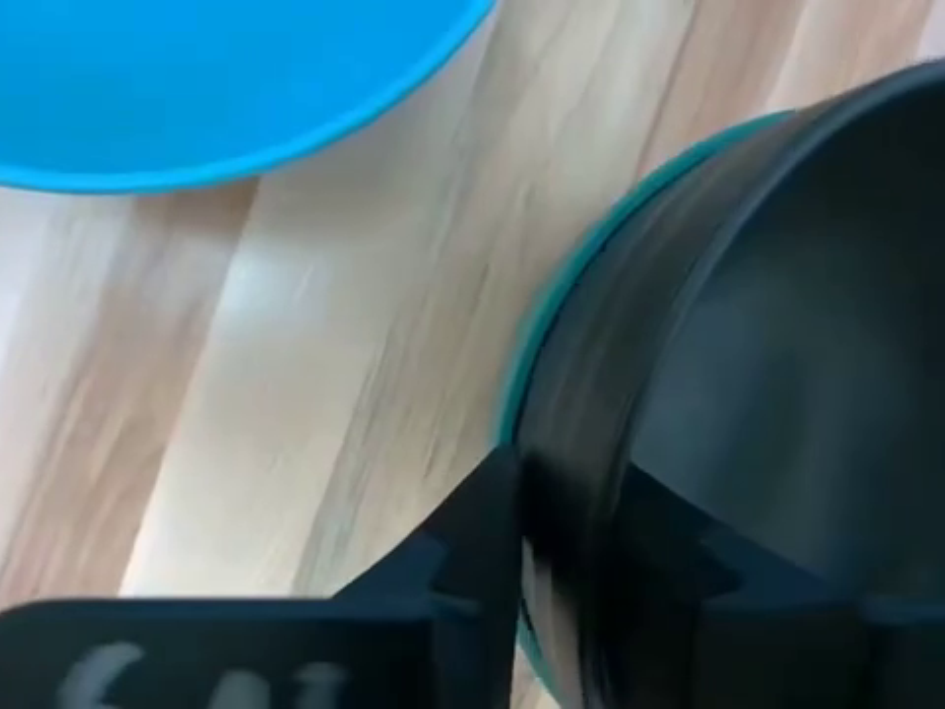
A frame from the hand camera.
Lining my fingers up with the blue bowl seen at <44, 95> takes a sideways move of 9.2 centimetres left.
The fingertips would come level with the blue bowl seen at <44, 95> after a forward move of 2.9 centimetres.
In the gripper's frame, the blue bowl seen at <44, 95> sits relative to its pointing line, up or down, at 6.2 centimetres up.
